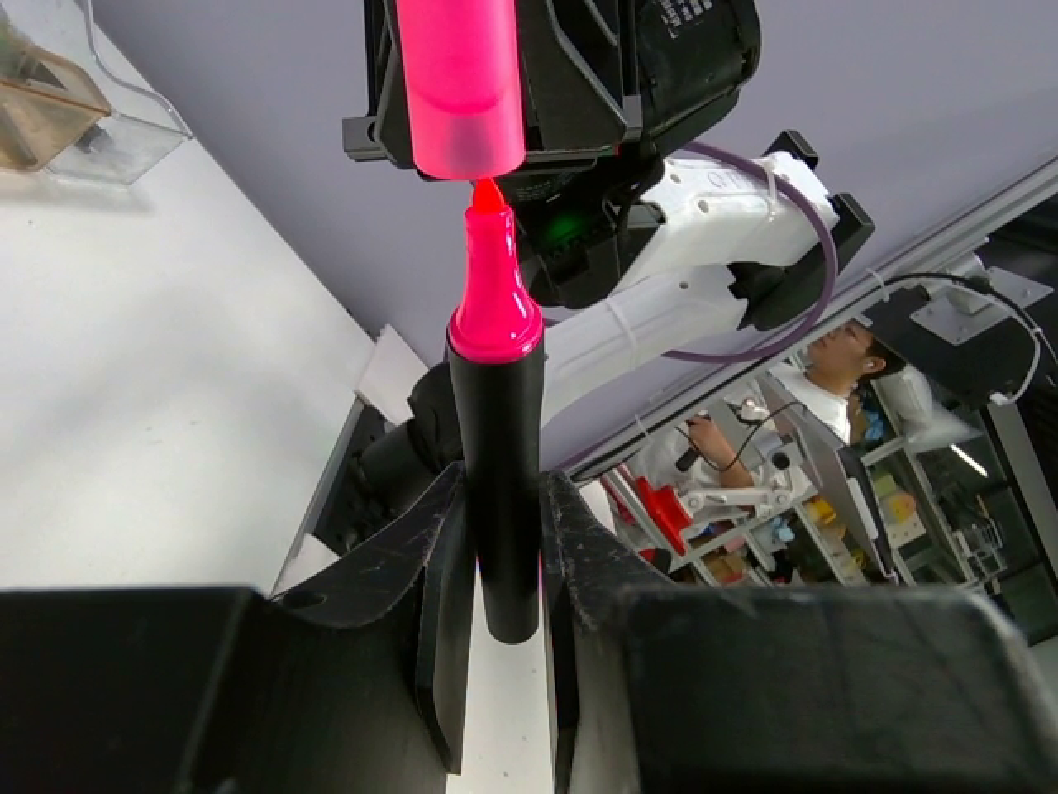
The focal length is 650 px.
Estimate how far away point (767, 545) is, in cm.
432.8
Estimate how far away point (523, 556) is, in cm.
13.5
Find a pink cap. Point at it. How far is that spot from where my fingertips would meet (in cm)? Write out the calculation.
Where the fingertips would meet: pixel (508, 477), depth ≈ 14.9 cm
Pink cap: pixel (457, 42), depth ≈ 7.5 cm
Forward = object depth - fingertip depth = 7.5 - 14.9 = -7.4 cm
Right of the fingertips ≈ -0.3 cm
Down from the fingertips ≈ -5.9 cm
Total distance = √(forward² + right² + down²) = √((-7.4)² + (-0.3)² + (-5.9)²) = 9.5 cm
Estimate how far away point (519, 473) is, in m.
0.12
